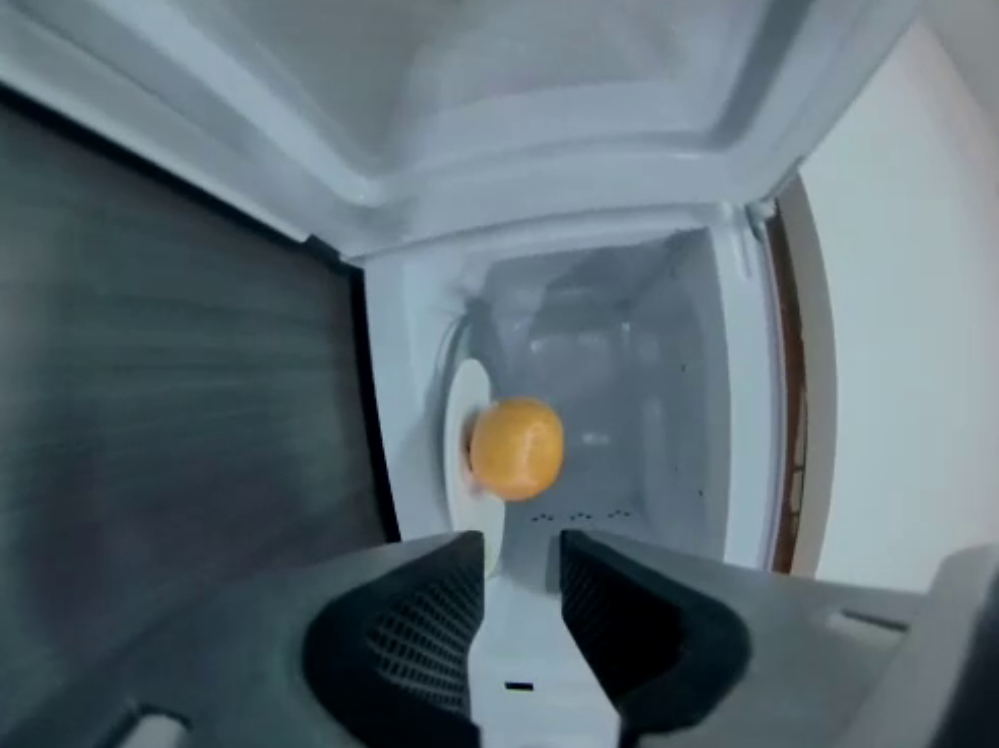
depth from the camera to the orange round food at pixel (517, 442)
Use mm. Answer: Depth: 180 mm.
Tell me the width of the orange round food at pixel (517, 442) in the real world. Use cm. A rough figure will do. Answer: I'd say 6 cm.
